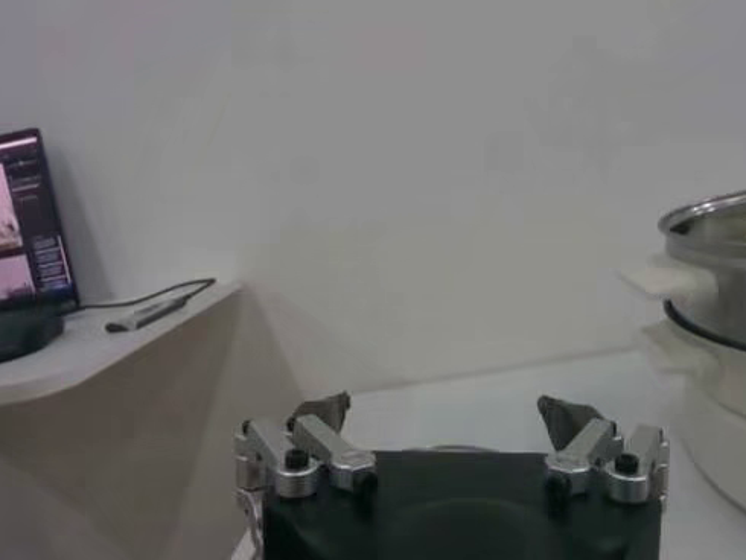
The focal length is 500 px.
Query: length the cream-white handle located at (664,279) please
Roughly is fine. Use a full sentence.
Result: The longest visible dimension of the cream-white handle located at (664,279) is 7 cm.
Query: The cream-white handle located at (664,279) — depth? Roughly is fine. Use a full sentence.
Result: From the lens, the cream-white handle located at (664,279) is about 37 cm away.
